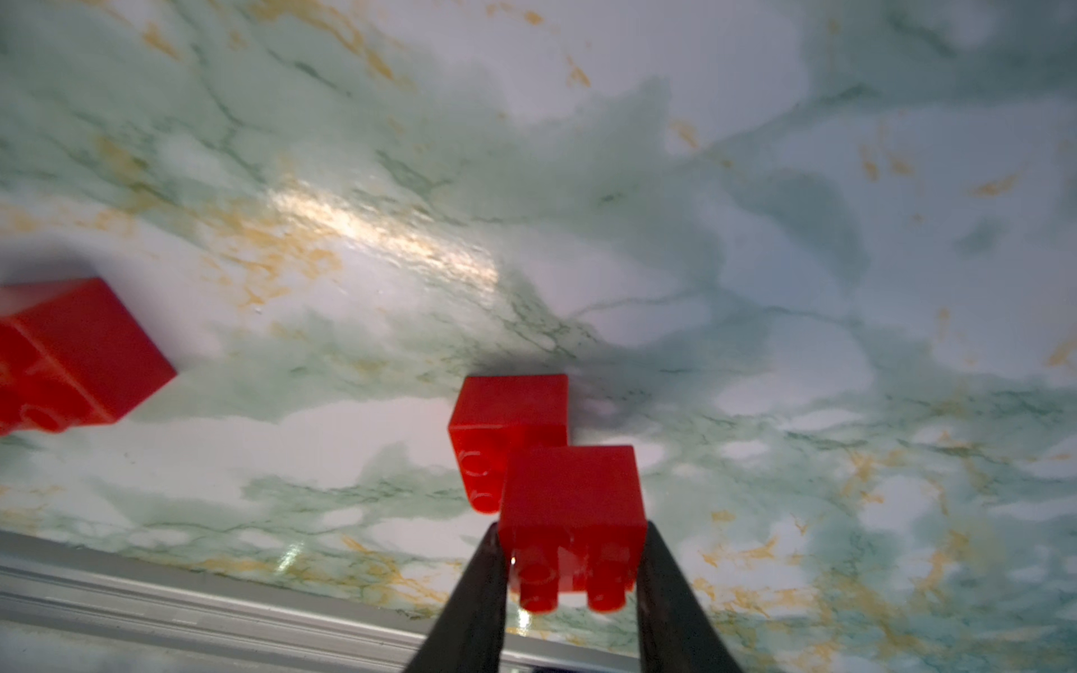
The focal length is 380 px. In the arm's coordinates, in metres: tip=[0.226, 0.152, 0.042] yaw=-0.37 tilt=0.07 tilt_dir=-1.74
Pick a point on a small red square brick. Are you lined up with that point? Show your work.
Small red square brick: at (571, 496)
Going straight down, the gripper lands at: (561, 544)
Offset right in the image: about 0.003 m
Offset up in the image: about 0.018 m
Image right, in the arm's axes = (cos(yaw), sin(yaw)) = (cos(-0.37), sin(-0.37)) = (0.932, -0.362)
Image up, in the arm's axes = (-sin(yaw), cos(yaw)) = (0.362, 0.932)
Move = offset right * image right + offset up * image up = 0.003 * (0.932, -0.362) + 0.018 * (0.362, 0.932) = (0.009, 0.016) m
New position = tip + move = (0.226, 0.152) + (0.009, 0.016) = (0.235, 0.168) m
Length of the move = sqrt(0.009^2 + 0.016^2) = 0.018 m
Lined up (within 0.02 m)? 0.018 < 0.02, so yes
